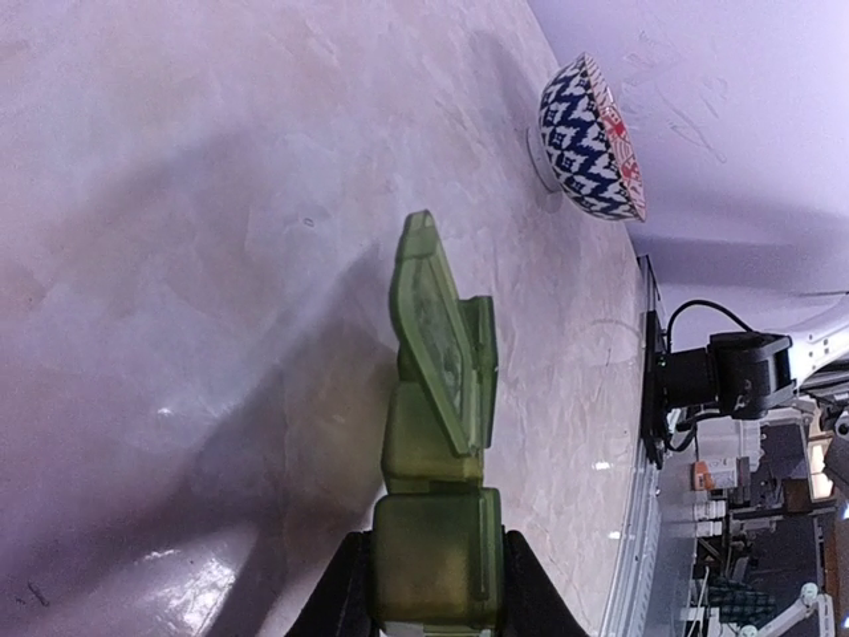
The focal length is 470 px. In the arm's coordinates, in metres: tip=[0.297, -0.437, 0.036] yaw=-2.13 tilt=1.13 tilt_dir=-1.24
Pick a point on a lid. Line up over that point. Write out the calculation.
Lid: at (446, 372)
Where the gripper would land: (342, 539)
Error right in the picture ≈ -0.016 m (measured in the arm's xy plane; from this camera angle, the point appears right of the landing spot)
Error up in the picture ≈ 0.036 m
Picture right, in the arm's axes = (cos(yaw), sin(yaw)) = (cos(-2.13), sin(-2.13)) = (-0.531, -0.848)
Picture up, in the arm's axes = (-sin(yaw), cos(yaw)) = (0.848, -0.531)
Move = error right × picture right + error up × picture up = -0.016 × (-0.531, -0.848) + 0.036 × (0.848, -0.531) = (0.039, -0.006) m
Goal = tip + move = (0.297, -0.437) + (0.039, -0.006) = (0.336, -0.443) m
Distance to move = √(0.039² + (-0.006)²) = 0.039 m
Lined up before the move (within 0.02 m)? 0.039 ≥ 0.02, so no
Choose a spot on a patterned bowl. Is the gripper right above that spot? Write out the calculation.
Patterned bowl: at (579, 142)
Where the gripper would land: (342, 539)
Error right in the picture ≈ 0.122 m
Error up in the picture ≈ 0.185 m
Picture right, in the arm's axes = (cos(yaw), sin(yaw)) = (cos(-2.13), sin(-2.13)) = (-0.531, -0.848)
Picture up, in the arm's axes = (-sin(yaw), cos(yaw)) = (0.848, -0.531)
Move = error right × picture right + error up × picture up = 0.122 × (-0.531, -0.848) + 0.185 × (0.848, -0.531) = (0.092, -0.202) m
Goal = tip + move = (0.297, -0.437) + (0.092, -0.202) = (0.389, -0.639) m
Distance to move = √(0.092² + (-0.202)²) = 0.222 m
Lined up (within 0.02 m)? 0.222 ≥ 0.02, so no
